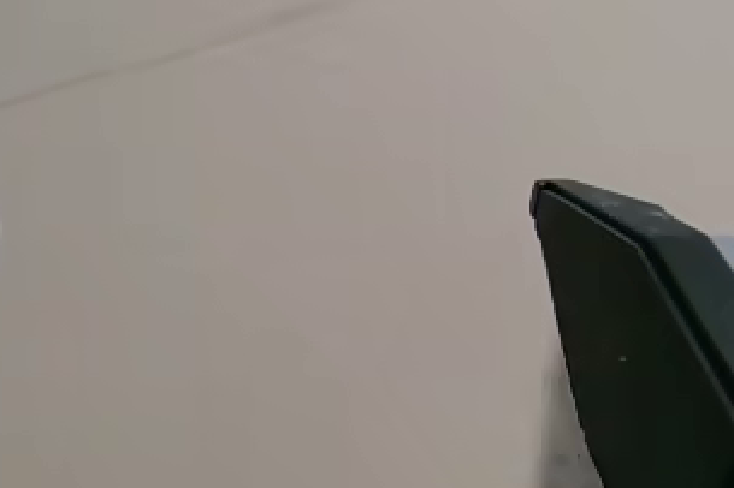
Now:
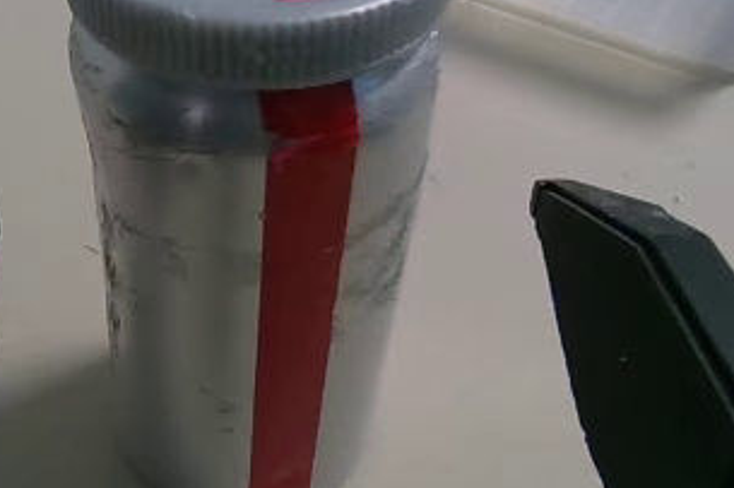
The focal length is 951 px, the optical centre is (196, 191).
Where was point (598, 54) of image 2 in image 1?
out of view
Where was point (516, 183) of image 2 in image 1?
out of view
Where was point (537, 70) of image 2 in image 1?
out of view
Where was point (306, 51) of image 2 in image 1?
out of view
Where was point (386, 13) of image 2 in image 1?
out of view
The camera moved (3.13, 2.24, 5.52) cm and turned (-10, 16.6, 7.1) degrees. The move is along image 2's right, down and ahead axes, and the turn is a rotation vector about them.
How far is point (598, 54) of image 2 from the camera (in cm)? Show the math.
In image 1: out of view, so can't triangulate
Depth by eye: about 29.8 cm
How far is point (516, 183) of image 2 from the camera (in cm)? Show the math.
In image 1: out of view, so can't triangulate
Depth by eye: about 25.4 cm
